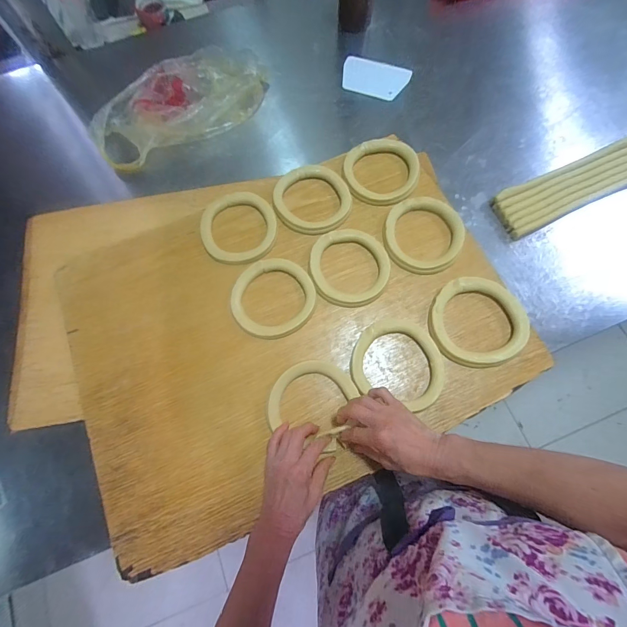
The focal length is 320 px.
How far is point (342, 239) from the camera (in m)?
0.553
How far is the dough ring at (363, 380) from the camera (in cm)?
50.9
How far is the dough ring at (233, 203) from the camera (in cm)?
59.7
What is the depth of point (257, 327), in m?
0.546
